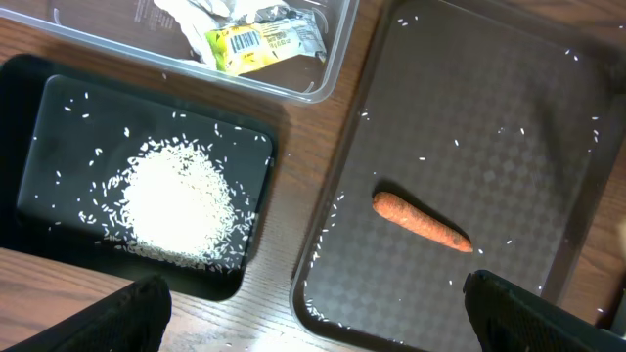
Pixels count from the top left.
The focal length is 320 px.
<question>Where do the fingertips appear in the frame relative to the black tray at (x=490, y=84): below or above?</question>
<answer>In the frame, the fingertips are below the black tray at (x=490, y=84).</answer>
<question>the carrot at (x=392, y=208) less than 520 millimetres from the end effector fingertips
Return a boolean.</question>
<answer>true</answer>
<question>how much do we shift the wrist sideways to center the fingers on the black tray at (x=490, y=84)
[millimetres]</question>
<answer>197 millimetres to the right, more or less.</answer>
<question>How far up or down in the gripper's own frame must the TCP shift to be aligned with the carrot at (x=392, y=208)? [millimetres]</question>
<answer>Go 104 millimetres down.</answer>
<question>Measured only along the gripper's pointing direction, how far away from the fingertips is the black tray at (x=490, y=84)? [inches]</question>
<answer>About 12 inches along the axis.</answer>
